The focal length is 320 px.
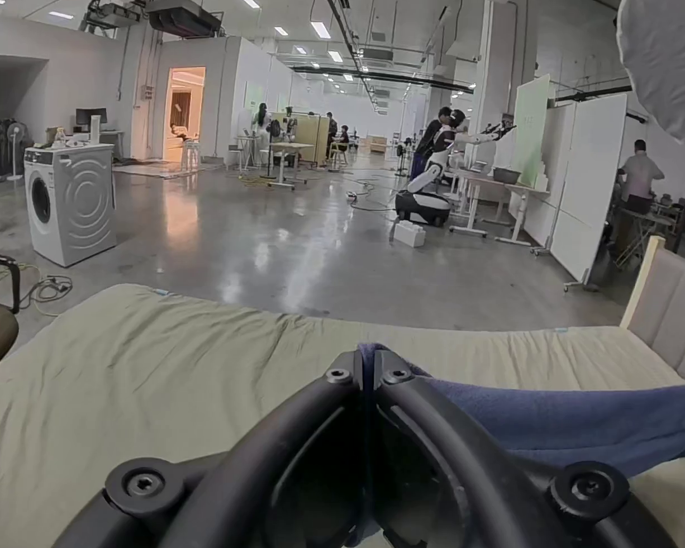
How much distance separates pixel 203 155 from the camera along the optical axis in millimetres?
6184

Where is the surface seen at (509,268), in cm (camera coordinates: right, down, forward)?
(157.4, -0.2, 274.7)

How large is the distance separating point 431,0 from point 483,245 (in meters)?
5.616

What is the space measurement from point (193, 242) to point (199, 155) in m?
4.337

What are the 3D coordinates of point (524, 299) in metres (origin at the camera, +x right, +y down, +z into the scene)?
(1.387, 0.244, 2.193)

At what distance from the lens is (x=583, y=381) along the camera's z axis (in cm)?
71.8

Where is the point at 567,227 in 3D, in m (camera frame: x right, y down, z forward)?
(2.278, -0.390, 2.667)

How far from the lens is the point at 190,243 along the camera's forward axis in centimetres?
261.6

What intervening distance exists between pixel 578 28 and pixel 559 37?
1.951ft

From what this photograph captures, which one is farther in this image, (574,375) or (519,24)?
(519,24)

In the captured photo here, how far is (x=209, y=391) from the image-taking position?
658mm

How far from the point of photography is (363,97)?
6.279 m

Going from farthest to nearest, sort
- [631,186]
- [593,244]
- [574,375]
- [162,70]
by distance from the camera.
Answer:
[162,70]
[631,186]
[593,244]
[574,375]

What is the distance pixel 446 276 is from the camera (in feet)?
8.250

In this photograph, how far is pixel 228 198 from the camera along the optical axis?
4207mm

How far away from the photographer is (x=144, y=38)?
186.29 inches

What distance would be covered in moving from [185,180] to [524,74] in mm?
6370

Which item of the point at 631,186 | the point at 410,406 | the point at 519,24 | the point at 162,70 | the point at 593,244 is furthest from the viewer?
the point at 162,70

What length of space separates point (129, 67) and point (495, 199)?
801.0cm

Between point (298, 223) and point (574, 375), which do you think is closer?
point (574, 375)

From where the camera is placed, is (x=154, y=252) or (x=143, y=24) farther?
(x=143, y=24)

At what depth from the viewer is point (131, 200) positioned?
11.581 ft

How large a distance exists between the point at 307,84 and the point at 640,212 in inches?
269.76
